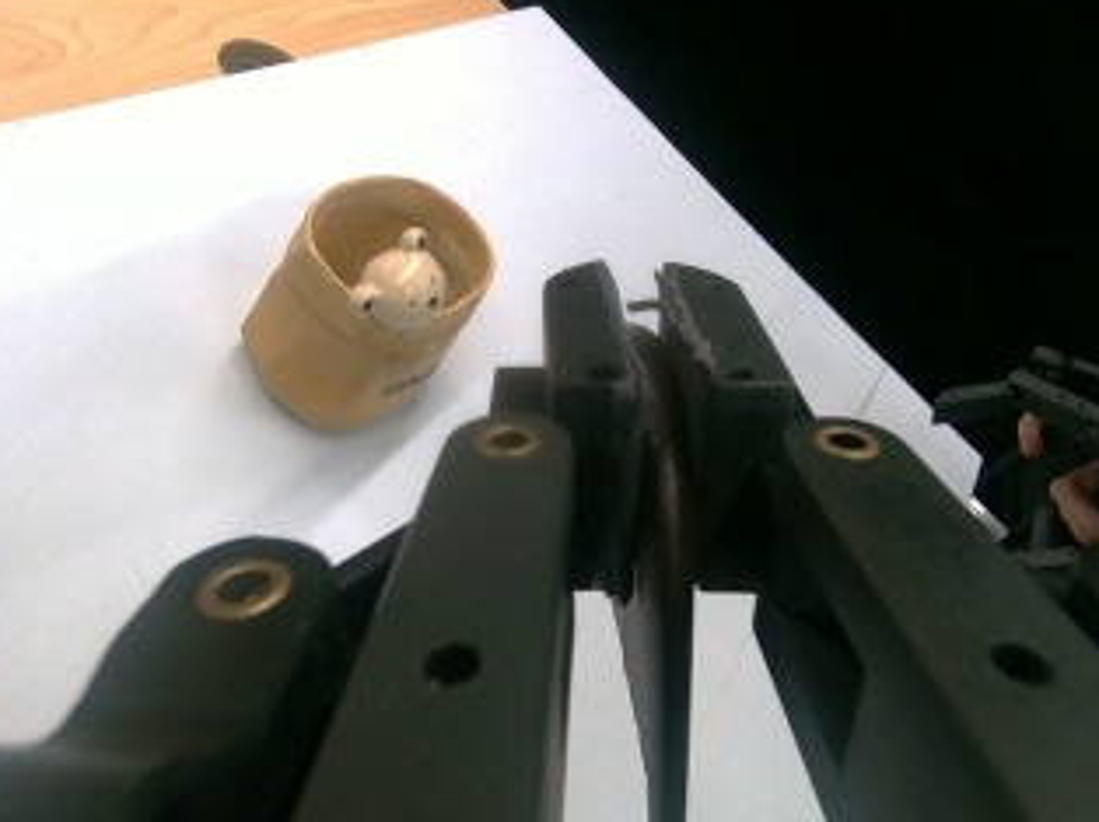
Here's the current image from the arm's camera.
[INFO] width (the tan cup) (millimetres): 67
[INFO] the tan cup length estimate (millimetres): 106
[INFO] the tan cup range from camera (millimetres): 284
